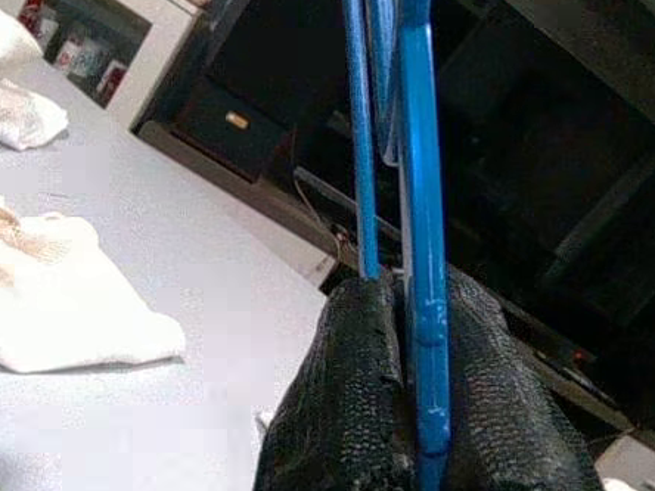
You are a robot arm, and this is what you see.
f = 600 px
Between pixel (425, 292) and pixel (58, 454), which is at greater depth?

pixel (58, 454)

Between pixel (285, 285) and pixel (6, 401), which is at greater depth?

pixel (285, 285)

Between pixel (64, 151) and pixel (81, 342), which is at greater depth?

pixel (64, 151)

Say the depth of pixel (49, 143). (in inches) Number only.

24.4

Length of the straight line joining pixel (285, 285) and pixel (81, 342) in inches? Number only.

13.8

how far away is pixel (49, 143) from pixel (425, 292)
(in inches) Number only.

25.2

